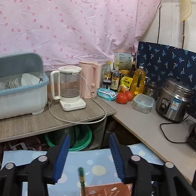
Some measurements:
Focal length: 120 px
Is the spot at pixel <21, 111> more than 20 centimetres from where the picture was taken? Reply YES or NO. YES
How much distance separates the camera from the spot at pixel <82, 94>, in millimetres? 784 millimetres
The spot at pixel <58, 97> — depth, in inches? 26.1 inches
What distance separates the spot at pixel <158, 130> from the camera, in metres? 0.616 metres
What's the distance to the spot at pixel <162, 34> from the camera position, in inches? 37.2 inches
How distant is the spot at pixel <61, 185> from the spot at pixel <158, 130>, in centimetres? 58.7 centimetres
